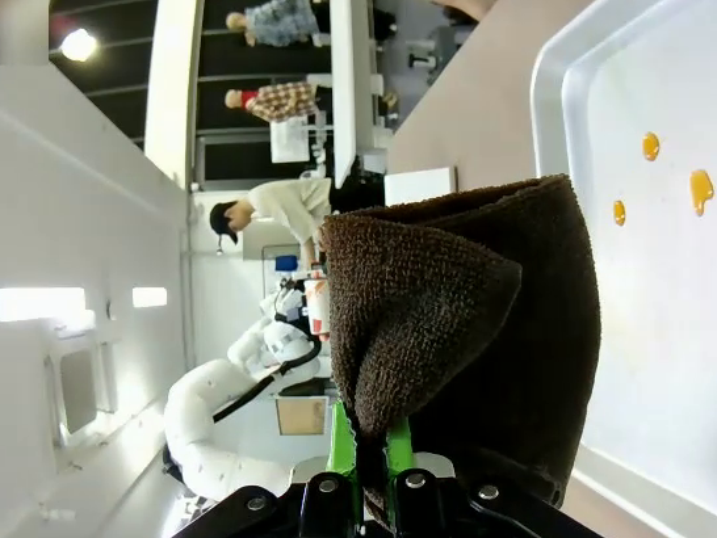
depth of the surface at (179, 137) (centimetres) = 563.1
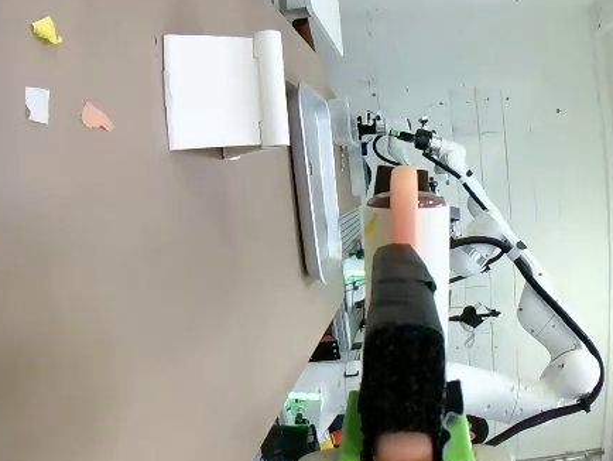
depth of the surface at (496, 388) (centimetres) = 103.3
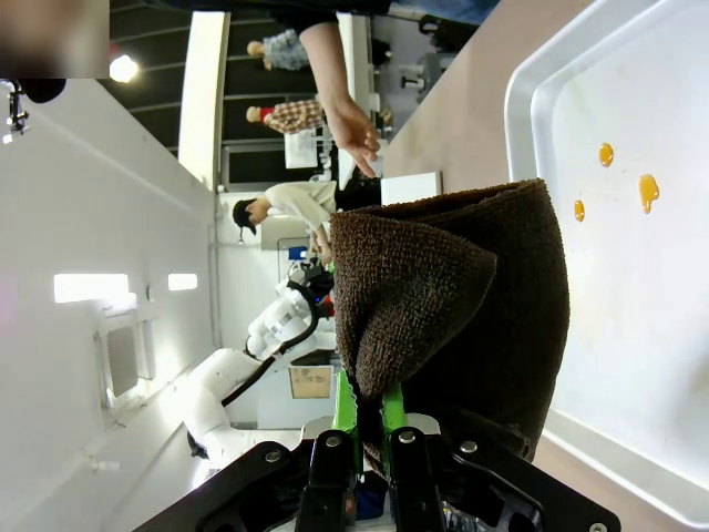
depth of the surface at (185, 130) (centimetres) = 547.8
